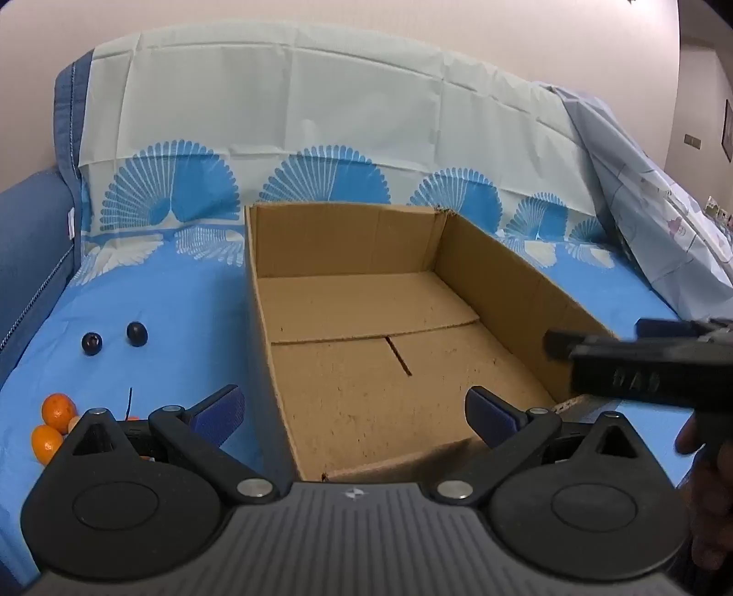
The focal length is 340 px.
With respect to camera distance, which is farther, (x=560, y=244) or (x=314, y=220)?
(x=560, y=244)

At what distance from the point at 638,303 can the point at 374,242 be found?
26.94 inches

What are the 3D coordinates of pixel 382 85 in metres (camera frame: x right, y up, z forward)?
(0.051, 0.437, 0.573)

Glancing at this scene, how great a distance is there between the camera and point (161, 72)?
0.426 m

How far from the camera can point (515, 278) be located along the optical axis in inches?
14.31

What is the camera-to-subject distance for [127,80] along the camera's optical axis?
405mm

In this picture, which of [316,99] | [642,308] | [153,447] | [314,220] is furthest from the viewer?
[642,308]

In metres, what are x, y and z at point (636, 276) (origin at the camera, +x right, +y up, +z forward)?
(0.838, 0.091, 0.764)

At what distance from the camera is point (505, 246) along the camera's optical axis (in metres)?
0.379

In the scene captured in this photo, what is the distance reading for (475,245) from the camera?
431mm

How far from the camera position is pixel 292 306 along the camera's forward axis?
0.389 m

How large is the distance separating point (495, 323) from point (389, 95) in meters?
0.491

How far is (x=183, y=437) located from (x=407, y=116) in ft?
2.294

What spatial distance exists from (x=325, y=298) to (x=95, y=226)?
465 mm

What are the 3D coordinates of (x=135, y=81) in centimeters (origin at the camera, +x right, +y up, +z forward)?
(-39.7, 40.2, 41.3)

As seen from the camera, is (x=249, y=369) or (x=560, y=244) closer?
(x=249, y=369)

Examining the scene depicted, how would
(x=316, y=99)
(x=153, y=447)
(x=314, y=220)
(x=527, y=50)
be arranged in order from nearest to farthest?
(x=153, y=447) → (x=314, y=220) → (x=316, y=99) → (x=527, y=50)

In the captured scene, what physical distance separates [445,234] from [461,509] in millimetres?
454

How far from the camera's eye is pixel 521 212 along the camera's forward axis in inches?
30.84

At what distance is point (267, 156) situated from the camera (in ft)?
1.822

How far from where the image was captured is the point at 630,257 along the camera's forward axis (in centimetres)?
81.0

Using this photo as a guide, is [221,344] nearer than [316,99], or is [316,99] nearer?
[221,344]

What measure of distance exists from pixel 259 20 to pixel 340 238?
47.8 centimetres
